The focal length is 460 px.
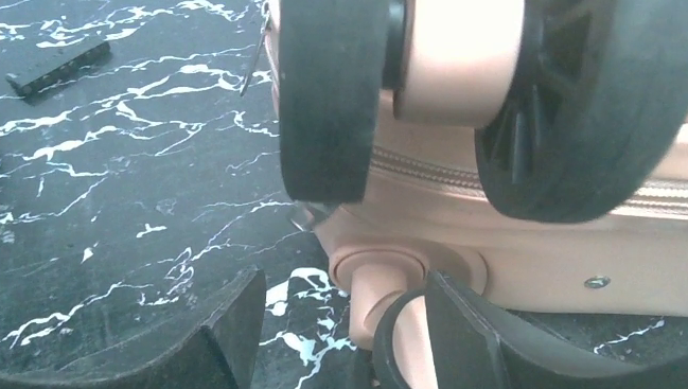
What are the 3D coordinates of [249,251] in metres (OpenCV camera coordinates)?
(-0.053, 0.032, 0.256)

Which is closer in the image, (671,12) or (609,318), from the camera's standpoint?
(671,12)

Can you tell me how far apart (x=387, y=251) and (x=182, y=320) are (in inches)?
4.34

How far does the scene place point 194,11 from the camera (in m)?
0.431

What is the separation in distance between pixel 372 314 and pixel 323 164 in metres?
0.117

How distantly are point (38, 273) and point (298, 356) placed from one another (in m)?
0.148

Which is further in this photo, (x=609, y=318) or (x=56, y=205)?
(x=56, y=205)

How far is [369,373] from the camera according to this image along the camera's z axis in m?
0.211

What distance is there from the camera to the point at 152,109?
1.104ft

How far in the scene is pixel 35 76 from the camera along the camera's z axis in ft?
1.142

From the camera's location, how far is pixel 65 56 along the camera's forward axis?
1.197ft

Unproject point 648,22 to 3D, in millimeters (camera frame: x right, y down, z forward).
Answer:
(44, -25, 66)

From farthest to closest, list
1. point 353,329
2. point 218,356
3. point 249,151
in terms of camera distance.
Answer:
1. point 249,151
2. point 353,329
3. point 218,356

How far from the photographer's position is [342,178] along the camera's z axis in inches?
3.47

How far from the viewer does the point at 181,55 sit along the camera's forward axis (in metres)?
0.382

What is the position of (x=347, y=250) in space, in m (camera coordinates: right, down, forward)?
(0.001, 0.024, 0.196)

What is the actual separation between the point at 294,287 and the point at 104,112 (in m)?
0.203

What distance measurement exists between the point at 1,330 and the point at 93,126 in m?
0.152

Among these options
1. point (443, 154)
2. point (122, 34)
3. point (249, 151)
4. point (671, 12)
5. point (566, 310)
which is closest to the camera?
point (671, 12)

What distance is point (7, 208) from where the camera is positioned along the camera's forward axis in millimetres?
273

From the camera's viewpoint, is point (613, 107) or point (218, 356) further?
point (218, 356)

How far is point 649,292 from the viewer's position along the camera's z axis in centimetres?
20.3

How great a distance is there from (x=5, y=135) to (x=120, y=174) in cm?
9.5
